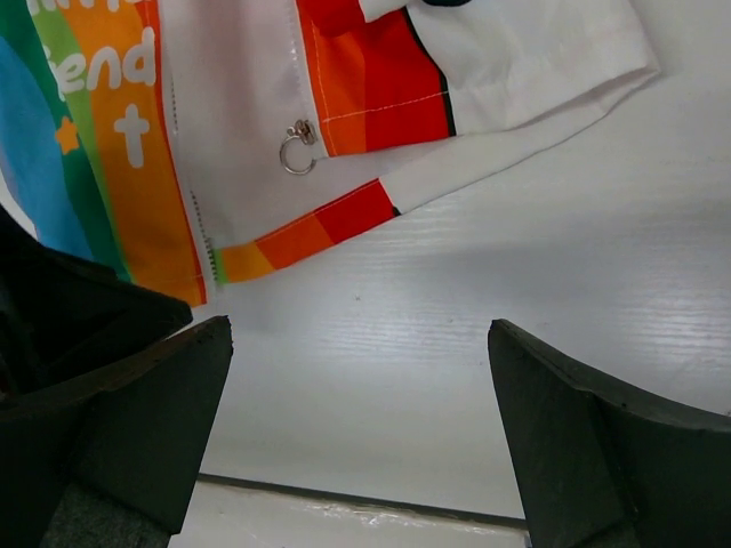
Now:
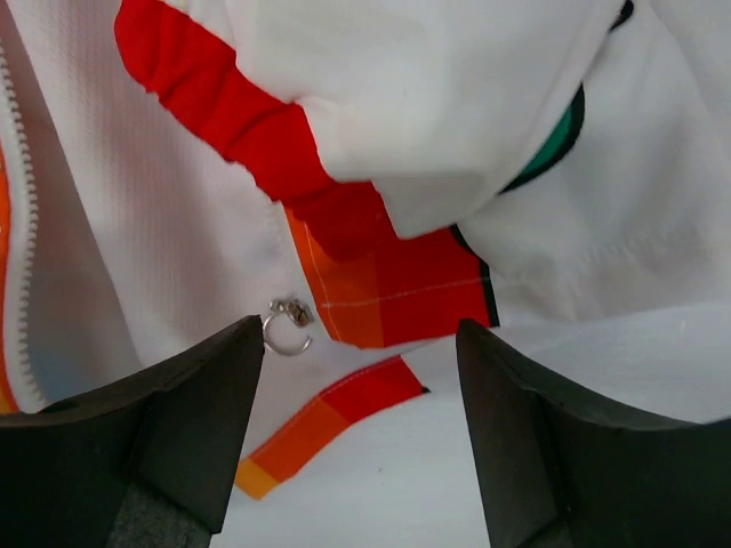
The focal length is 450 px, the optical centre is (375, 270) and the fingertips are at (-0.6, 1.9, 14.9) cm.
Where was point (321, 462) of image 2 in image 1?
[305, 268]
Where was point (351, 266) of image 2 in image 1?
[345, 79]
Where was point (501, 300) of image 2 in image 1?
[456, 112]
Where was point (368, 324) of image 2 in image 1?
[355, 133]
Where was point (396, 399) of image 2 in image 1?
[373, 220]
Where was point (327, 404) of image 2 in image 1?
[318, 221]
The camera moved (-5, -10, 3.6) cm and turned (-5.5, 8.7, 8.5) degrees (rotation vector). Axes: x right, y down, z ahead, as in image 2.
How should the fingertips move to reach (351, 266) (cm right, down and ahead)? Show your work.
In image 1: (345, 79)
Lens distortion: small
Without the rotation = (345, 79) rotated by (5.5, -8.7, -8.5) degrees = (238, 32)
Parallax in y = 32 - 266 = -234 px
Pixels from centre = 32 - 270 = -238 px
Depth = (focal length * move down - pixels from centre * move ahead) / parallax = (450 * (-10) - (-238) * 3.6) / (-234) = (-4500 - (-856.8)) / (-234) = -3643.2 / (-234) = 15.6 cm
Right of the camera = (x - centre x) * depth / focal length = (351 - 375) * 15.6 / 450 = -0.8 cm
Down from the camera = (y - centre y) * depth / focal length = (266 - 270) * 15.6 / 450 = -0.1 cm
Offset = (right, down, depth) - fingertips = (-0.8, -0.1, 15.6) - (-0.6, 1.9, 14.9) = (-0.2, -2.0, 0.7) cm
Would the fingertips close on that exact spot? no
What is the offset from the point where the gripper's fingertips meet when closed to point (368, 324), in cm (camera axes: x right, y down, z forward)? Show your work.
In image 1: (355, 133)
Lens distortion: small
Without the rotation = (355, 133) rotated by (5.5, -8.7, -8.5) degrees = (259, 91)
Parallax in y = 91 - 324 = -233 px
Pixels from centre = 91 - 270 = -179 px
Depth = (focal length * move down - pixels from centre * move ahead) / parallax = (450 * (-10) - (-179) * 3.6) / (-233) = (-4500 - (-644.4)) / (-233) = -3855.6 / (-233) = 16.5 cm
Right of the camera = (x - centre x) * depth / focal length = (368 - 375) * 16.5 / 450 = -0.3 cm
Down from the camera = (y - centre y) * depth / focal length = (324 - 270) * 16.5 / 450 = 2.0 cm
Offset = (right, down, depth) - fingertips = (-0.3, 2.0, 16.5) - (-0.6, 1.9, 14.9) = (0.3, 0.1, 1.6) cm
Would the fingertips close on that exact spot? maybe
